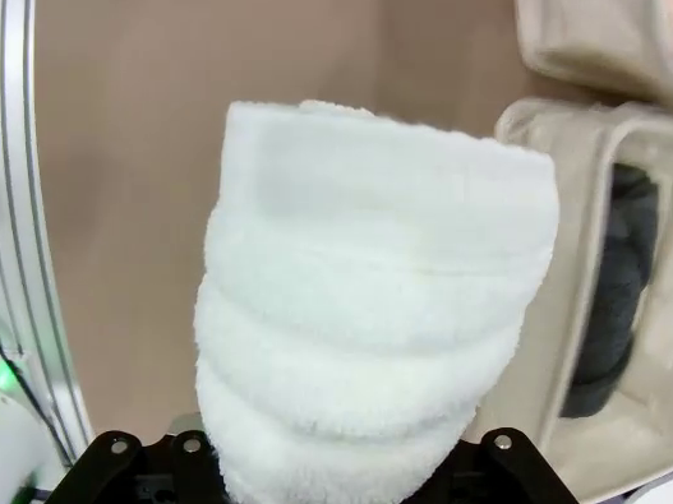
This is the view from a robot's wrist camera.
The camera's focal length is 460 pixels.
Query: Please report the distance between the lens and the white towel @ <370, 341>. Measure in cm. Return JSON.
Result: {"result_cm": 7.8}
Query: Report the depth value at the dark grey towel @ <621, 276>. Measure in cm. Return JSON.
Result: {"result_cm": 28.0}
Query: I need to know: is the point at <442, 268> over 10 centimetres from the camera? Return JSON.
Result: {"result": false}
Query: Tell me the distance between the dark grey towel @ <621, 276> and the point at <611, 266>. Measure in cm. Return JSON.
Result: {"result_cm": 1.3}
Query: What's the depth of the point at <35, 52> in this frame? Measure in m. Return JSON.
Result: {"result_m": 0.242}
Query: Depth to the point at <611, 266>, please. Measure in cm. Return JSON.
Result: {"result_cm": 27.7}
